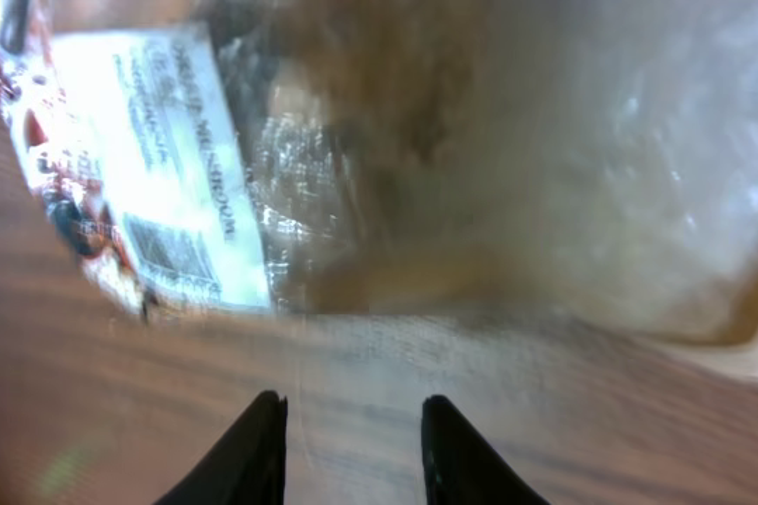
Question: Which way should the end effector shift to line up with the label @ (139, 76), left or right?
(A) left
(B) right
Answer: (A) left

